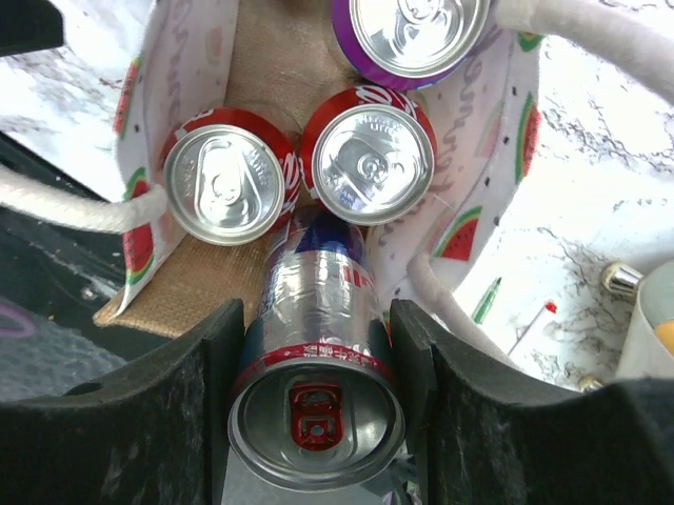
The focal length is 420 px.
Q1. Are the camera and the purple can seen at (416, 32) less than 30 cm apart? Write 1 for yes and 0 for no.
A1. 1

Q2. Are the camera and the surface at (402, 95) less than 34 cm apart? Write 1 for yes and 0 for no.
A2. 1

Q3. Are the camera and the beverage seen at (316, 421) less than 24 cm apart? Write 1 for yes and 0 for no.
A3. 1

